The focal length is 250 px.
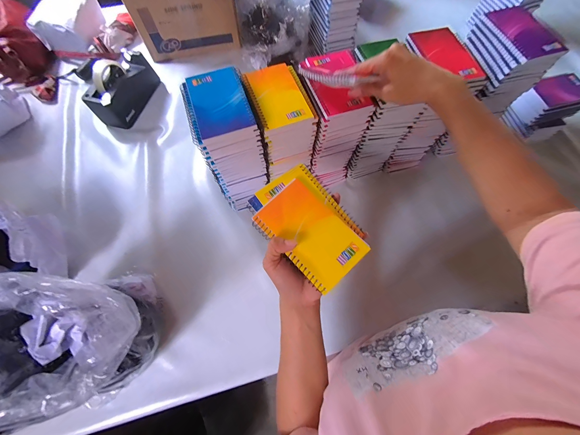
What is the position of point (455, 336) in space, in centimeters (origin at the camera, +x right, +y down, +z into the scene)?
(16.3, 11.8, 24.5)

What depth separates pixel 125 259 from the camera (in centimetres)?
54.6

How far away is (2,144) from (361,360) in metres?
0.980

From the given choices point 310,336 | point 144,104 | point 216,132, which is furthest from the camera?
point 144,104

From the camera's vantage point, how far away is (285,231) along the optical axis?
1.030 feet

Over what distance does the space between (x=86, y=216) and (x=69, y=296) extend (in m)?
0.362

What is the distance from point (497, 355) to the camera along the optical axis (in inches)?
8.28

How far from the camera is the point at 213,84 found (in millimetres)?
391

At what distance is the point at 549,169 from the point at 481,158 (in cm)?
52.1

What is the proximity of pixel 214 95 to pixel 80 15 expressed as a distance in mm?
697

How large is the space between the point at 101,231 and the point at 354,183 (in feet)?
2.036

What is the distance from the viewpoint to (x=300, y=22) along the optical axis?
0.670 meters

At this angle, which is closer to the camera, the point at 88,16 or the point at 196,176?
the point at 196,176

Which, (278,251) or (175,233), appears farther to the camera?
(175,233)

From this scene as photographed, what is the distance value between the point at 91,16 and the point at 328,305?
3.437ft

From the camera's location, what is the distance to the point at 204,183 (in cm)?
60.7

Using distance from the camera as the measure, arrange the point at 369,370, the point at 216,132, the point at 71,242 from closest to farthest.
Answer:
the point at 369,370
the point at 216,132
the point at 71,242

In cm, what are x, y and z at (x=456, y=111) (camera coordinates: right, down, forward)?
(20.3, -12.9, 30.3)

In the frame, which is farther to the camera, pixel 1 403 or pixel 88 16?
pixel 88 16

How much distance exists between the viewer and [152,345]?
41.4cm

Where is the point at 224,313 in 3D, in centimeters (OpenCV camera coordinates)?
(-13.3, 19.5, 50.6)

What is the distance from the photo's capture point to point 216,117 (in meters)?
0.366

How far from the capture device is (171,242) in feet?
1.830
